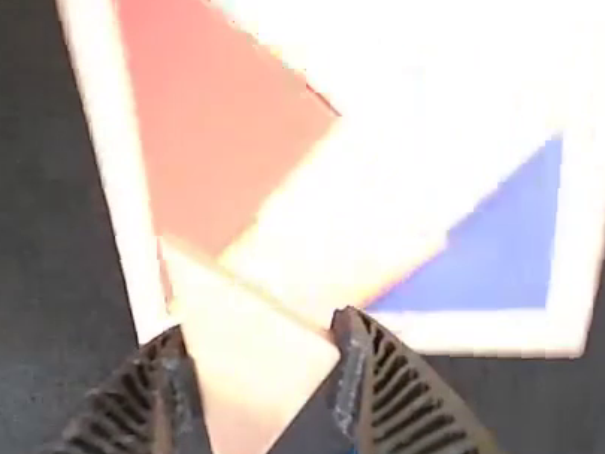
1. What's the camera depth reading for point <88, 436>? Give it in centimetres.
9.5
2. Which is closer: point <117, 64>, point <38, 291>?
point <117, 64>
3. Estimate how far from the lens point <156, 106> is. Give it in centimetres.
16.4
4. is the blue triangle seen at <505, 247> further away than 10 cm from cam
Yes
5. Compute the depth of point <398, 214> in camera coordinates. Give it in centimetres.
17.8
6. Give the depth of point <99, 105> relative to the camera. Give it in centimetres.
16.4
